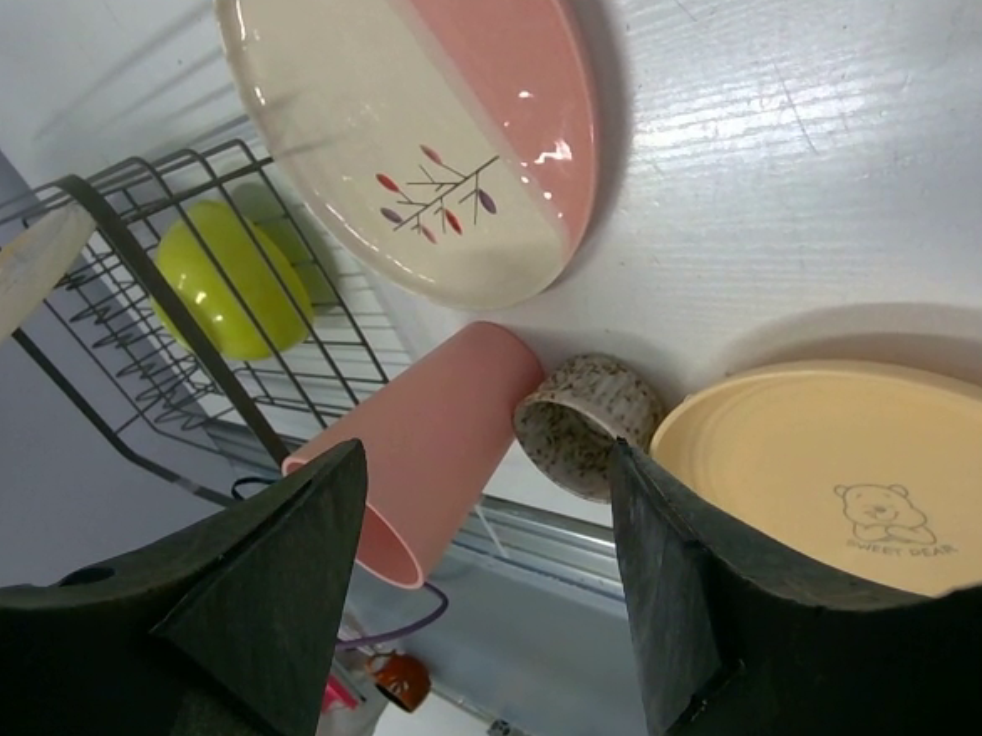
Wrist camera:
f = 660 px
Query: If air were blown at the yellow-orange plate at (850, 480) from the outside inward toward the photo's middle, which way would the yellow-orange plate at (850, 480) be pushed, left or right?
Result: left
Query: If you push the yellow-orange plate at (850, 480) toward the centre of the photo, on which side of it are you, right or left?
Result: right
